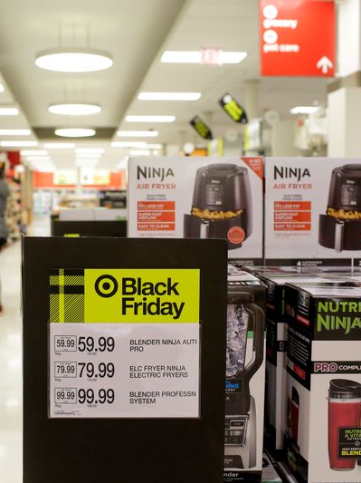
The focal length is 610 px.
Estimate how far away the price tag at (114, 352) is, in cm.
115.5
